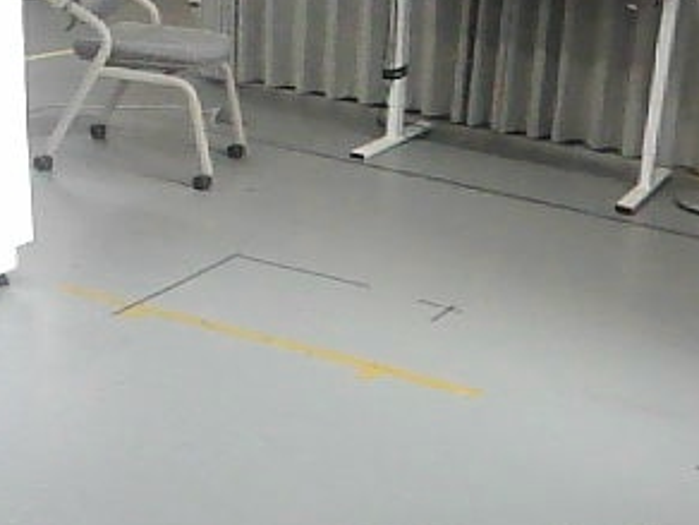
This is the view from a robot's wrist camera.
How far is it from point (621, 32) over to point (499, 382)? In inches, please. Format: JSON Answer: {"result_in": 91.7}
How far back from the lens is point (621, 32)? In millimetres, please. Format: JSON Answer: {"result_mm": 4540}
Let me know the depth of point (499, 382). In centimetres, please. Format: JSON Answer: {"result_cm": 265.5}
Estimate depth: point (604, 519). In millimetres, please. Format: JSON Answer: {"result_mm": 2104}
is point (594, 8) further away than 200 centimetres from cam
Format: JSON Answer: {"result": true}
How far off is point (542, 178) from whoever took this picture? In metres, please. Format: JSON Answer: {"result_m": 4.356}
